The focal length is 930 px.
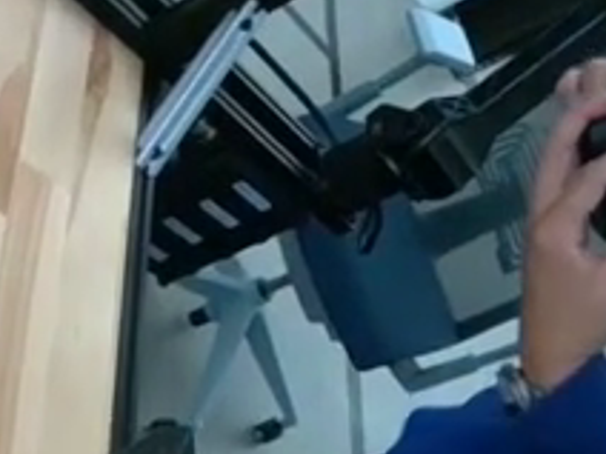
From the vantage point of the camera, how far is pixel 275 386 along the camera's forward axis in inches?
85.74

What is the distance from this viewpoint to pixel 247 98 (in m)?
0.834

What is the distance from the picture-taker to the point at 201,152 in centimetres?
82.0

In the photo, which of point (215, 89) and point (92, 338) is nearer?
point (92, 338)

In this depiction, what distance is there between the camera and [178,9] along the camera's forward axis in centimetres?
73.2

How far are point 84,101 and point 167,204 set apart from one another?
215 mm

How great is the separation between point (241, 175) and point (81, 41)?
208 mm

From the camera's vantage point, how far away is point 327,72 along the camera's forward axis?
3.274m

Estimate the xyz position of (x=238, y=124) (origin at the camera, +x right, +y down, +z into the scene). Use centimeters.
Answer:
(-5.5, -8.7, 80.8)

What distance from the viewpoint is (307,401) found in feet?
7.696

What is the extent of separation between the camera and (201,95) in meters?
0.711

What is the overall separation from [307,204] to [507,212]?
1.205 metres

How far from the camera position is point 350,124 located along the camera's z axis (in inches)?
36.96

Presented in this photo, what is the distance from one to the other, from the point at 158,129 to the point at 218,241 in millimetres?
228

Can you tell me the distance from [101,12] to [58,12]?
4.6cm

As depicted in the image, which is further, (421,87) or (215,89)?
(421,87)

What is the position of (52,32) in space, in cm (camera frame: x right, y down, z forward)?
(-17.4, -13.5, 66.2)

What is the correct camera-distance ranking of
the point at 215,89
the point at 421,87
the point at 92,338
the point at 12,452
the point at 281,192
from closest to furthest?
the point at 12,452 < the point at 92,338 < the point at 215,89 < the point at 281,192 < the point at 421,87

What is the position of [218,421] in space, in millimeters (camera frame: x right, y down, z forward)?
(-183, 425, 2003)

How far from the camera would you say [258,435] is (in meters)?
2.118

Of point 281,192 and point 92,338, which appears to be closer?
point 92,338

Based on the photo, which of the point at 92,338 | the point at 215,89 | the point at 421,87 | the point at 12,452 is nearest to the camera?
the point at 12,452

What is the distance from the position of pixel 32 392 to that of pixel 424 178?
445mm
